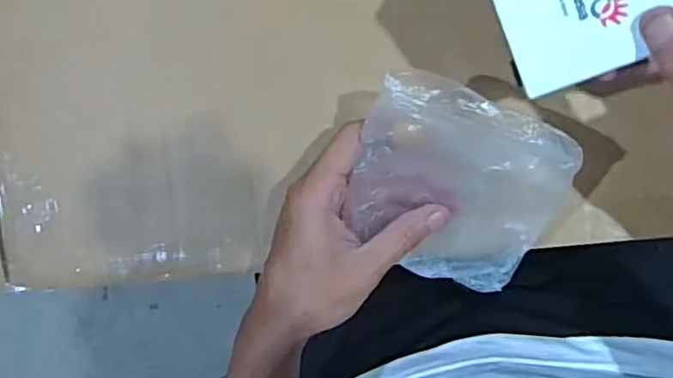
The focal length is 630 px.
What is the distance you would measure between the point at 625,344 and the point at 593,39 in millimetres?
287

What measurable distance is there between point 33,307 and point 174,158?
1.03 m

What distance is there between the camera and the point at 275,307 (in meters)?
0.35

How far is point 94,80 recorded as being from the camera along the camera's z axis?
44.2 centimetres

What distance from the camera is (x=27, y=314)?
4.273 ft

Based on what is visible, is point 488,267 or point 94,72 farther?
point 94,72

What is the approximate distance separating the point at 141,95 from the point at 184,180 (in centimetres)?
6.8

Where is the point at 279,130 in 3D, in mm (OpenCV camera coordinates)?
(-39, -40, 429)

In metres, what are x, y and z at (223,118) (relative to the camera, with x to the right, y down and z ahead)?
(-0.078, -0.049, 0.435)

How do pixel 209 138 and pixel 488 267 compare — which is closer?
pixel 488 267

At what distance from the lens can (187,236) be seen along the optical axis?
1.416 feet

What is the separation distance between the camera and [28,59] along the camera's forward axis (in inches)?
17.49

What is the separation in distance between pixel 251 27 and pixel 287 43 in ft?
0.09

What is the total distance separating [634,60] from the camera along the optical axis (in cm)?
29.2

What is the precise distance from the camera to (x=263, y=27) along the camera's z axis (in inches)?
16.75

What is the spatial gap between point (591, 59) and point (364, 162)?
0.425ft

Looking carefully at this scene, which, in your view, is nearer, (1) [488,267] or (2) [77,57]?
(1) [488,267]

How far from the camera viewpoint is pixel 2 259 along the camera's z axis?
1.500 ft

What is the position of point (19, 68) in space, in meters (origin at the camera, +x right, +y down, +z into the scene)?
(-0.226, -0.086, 0.446)

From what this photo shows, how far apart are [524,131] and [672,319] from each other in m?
0.25

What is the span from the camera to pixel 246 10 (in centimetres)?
42.5
